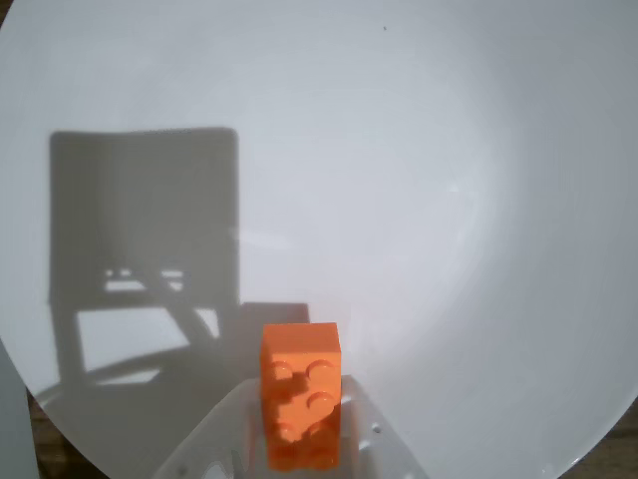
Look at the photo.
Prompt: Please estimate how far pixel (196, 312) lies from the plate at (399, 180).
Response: About 8.1 centimeters apart.

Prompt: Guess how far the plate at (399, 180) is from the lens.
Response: Approximately 11.0 centimeters.

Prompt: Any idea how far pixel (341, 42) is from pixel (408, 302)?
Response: Looks like 8.7 centimeters.

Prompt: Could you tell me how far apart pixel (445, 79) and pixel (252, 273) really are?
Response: Best guess: 8.5 centimeters.

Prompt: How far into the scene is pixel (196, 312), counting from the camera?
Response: About 12.1 centimeters from the camera.

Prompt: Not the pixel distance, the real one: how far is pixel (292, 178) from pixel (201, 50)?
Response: About 5.6 centimeters, straight-line.

